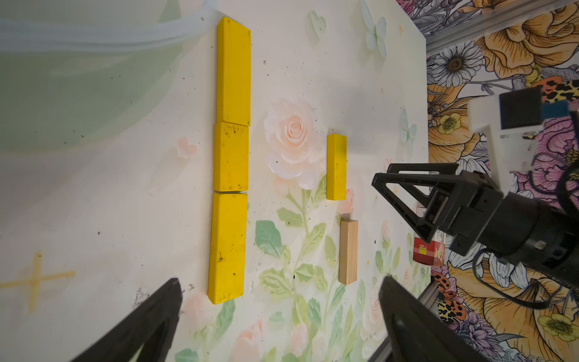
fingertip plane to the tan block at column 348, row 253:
16 cm
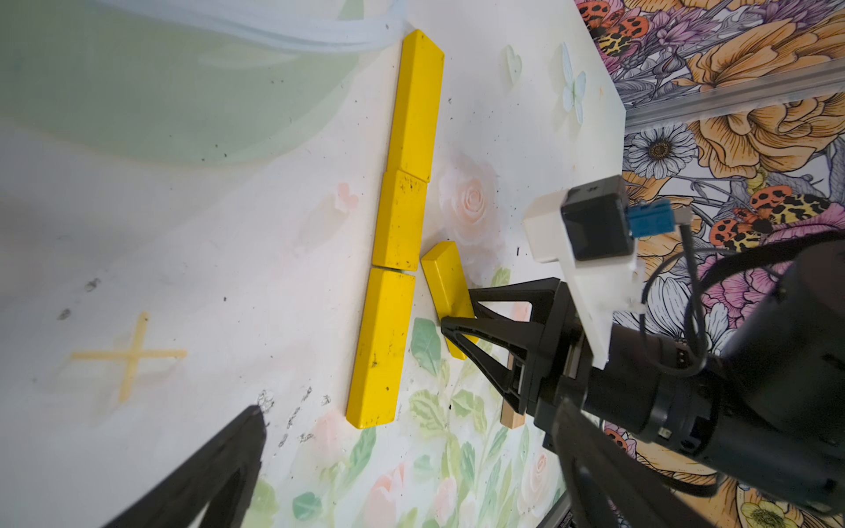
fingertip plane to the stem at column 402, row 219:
12 cm
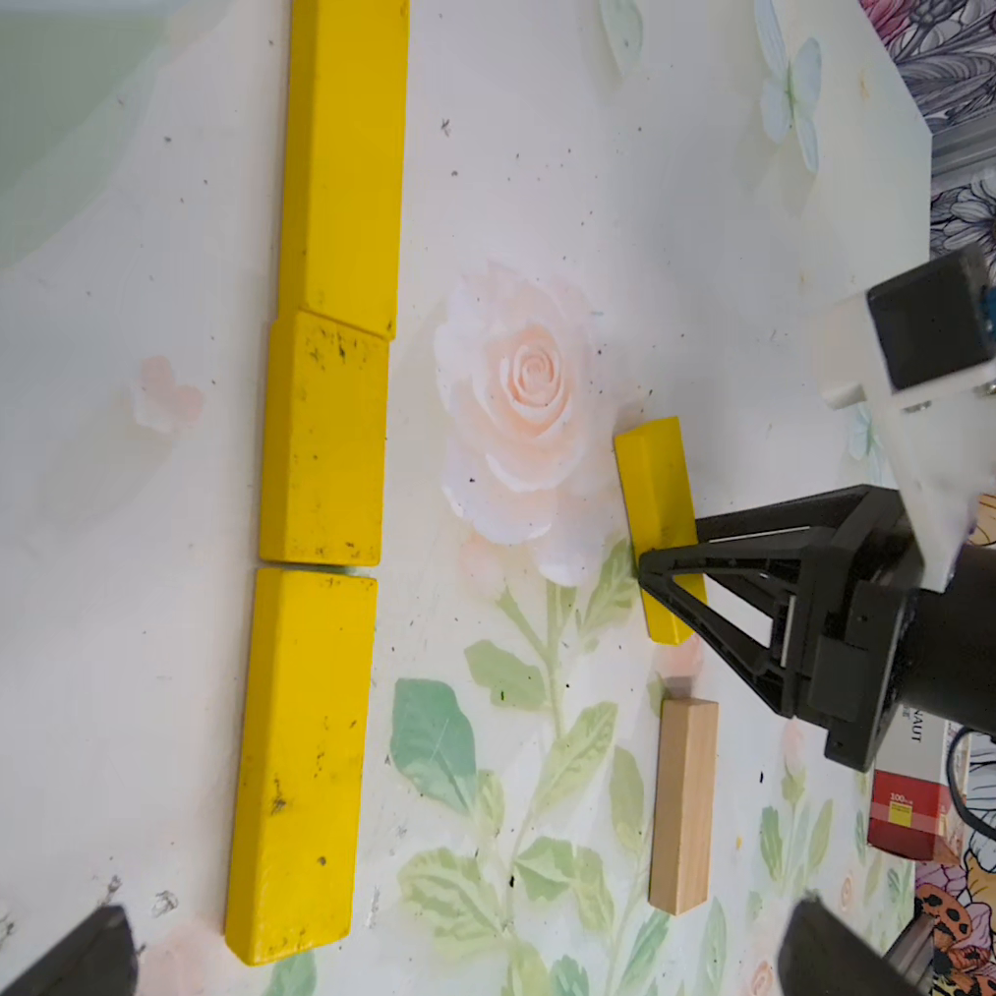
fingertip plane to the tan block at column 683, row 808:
15 cm
